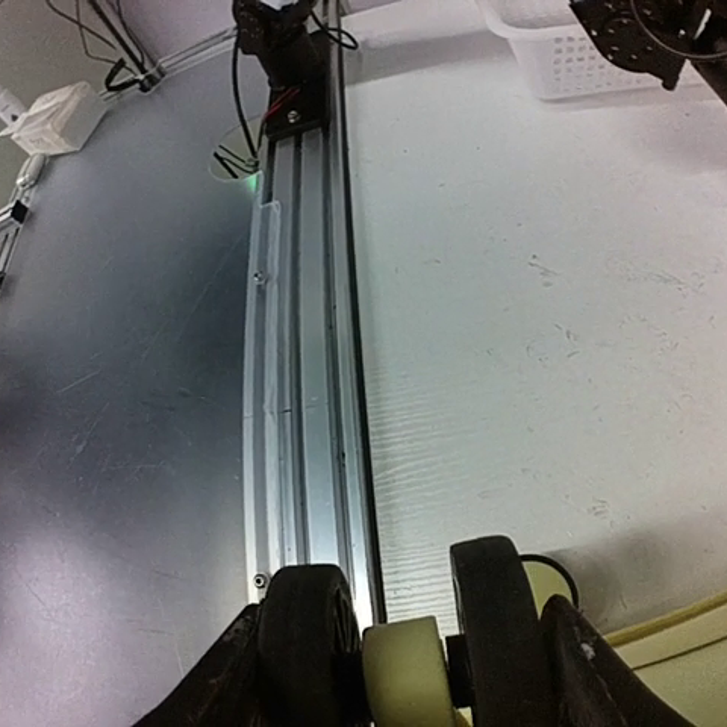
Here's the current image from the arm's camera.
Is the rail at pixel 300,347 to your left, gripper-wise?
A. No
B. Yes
B. Yes

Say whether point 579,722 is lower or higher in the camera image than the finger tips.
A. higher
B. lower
B. lower

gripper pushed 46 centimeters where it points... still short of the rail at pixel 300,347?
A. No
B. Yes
A. No

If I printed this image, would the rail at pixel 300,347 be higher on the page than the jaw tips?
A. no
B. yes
B. yes

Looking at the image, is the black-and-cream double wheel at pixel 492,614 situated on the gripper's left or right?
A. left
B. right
B. right

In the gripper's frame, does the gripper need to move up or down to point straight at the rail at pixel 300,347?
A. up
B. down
B. down

